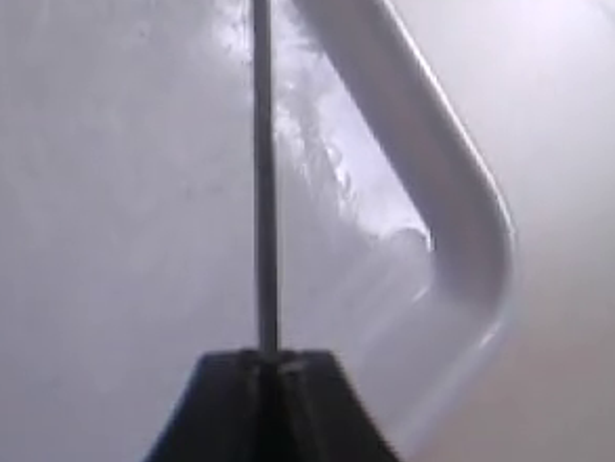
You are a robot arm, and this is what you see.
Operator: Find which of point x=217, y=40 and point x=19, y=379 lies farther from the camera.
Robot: Point x=217, y=40.
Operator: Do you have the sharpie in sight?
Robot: No.
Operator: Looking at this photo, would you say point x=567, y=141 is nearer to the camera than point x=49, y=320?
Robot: No.
